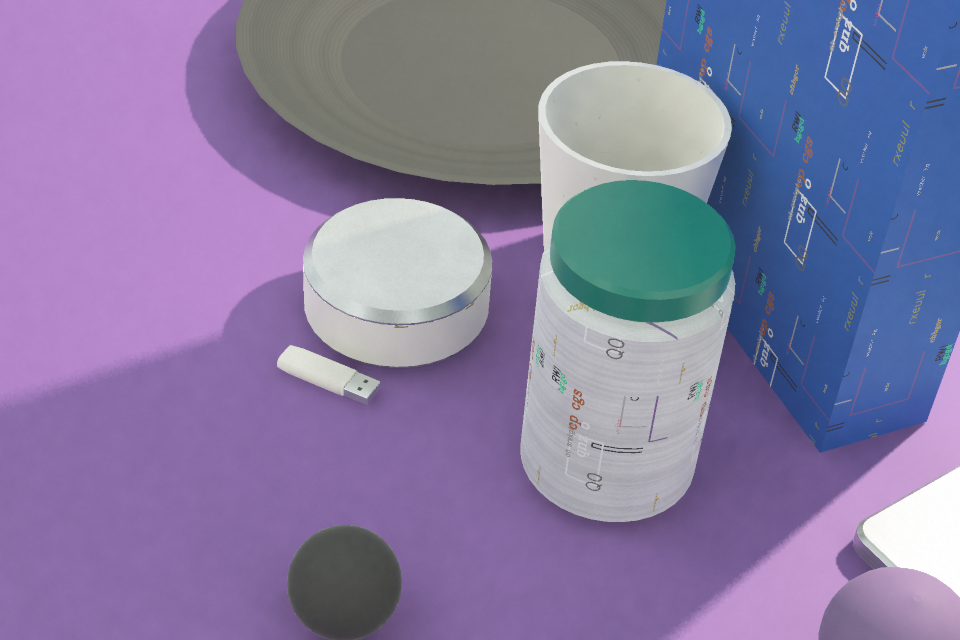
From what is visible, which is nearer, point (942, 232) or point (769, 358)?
point (942, 232)

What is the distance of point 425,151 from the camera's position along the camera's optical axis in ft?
2.630

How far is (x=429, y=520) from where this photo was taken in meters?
0.638

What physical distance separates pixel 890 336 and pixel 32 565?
13.89 inches

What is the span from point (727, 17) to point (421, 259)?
169 mm

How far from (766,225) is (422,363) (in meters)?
0.161

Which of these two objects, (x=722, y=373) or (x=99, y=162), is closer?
(x=722, y=373)

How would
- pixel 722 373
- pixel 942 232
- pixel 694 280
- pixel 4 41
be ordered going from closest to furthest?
pixel 694 280 → pixel 942 232 → pixel 722 373 → pixel 4 41

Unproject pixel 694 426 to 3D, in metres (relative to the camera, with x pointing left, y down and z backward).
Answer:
(-0.084, 0.042, -0.615)

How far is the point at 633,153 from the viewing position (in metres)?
0.721

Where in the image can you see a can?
(397, 283)

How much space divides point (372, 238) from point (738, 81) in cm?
17.6

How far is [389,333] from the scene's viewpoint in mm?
680

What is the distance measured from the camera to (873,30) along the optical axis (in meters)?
0.571

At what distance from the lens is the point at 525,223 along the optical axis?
78.0 centimetres

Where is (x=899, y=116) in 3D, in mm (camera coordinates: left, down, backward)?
(-152, -74, -568)

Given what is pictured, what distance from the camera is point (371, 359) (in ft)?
2.273

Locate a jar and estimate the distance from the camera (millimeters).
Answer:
(625,348), 569 millimeters

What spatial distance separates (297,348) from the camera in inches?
27.40
